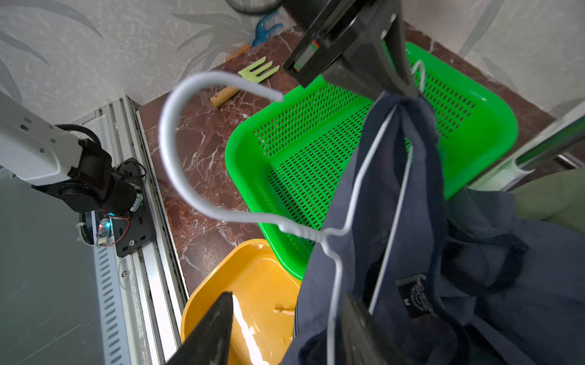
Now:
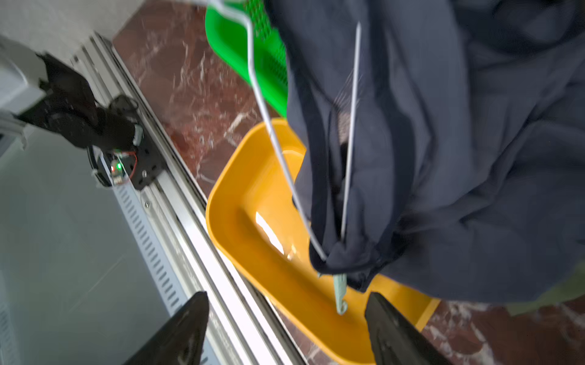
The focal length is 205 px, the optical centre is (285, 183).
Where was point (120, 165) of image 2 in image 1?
[109, 224]
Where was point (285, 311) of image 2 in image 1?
out of view
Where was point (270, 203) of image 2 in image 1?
[244, 304]
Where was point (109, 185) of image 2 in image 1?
[91, 243]
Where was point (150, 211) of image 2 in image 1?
[125, 281]
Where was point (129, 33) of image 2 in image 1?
[157, 107]
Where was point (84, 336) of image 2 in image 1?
out of view
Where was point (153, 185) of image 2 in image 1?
[136, 255]
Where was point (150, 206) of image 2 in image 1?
[127, 276]
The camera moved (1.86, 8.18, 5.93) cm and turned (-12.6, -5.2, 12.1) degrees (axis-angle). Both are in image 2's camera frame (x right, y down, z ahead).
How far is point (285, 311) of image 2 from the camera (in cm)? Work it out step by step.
In image 1: out of view, so can't triangulate
Depth: about 20.4 cm
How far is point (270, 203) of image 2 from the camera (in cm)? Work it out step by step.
In image 1: (244, 304)
Lens distortion: small, but non-square pixels can throw off triangulation
Depth: about 29.5 cm
